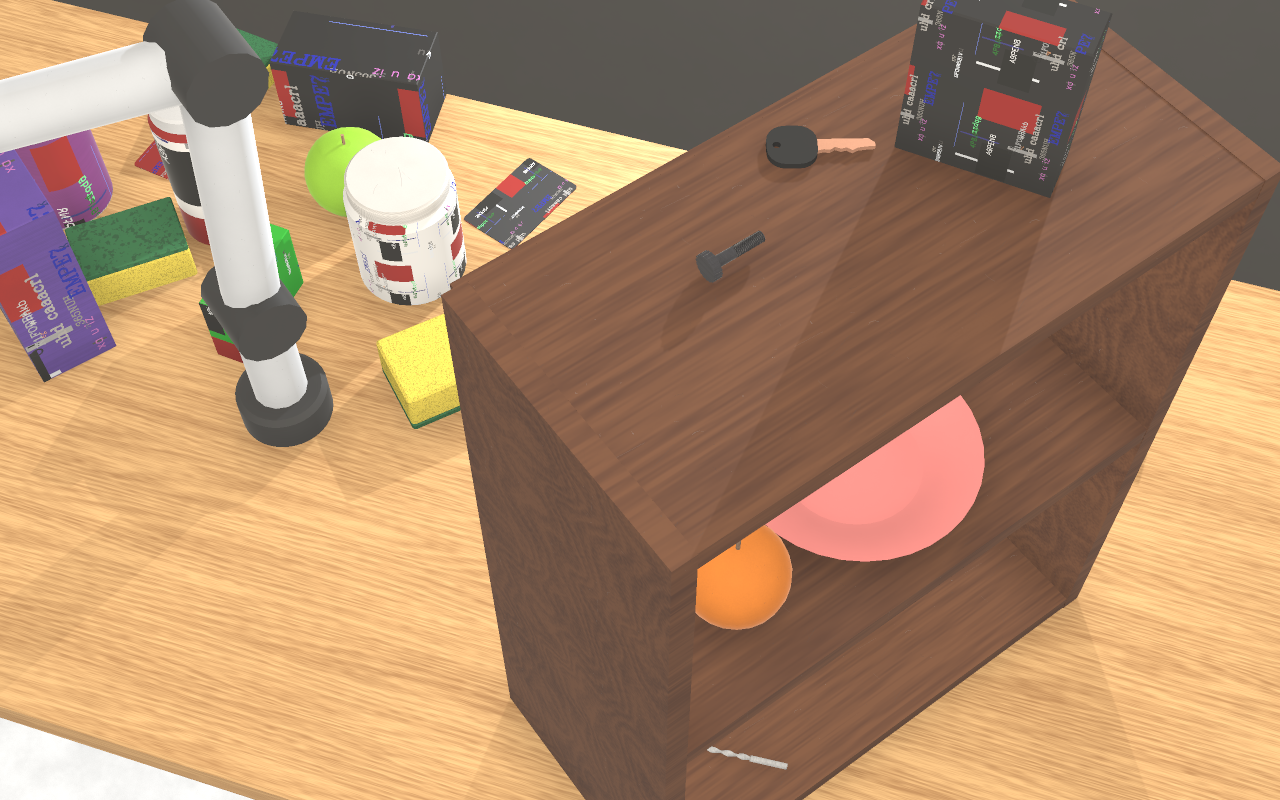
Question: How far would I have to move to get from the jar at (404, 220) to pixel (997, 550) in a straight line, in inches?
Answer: 19.5

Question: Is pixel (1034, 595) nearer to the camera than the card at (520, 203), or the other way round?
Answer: pixel (1034, 595)

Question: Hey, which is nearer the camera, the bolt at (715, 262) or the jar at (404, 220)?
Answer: bolt

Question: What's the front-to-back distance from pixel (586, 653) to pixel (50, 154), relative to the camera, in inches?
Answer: 16.3

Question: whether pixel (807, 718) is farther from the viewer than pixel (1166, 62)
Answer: No.

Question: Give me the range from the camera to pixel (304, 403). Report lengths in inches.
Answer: 47.9

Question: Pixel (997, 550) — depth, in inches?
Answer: 46.1

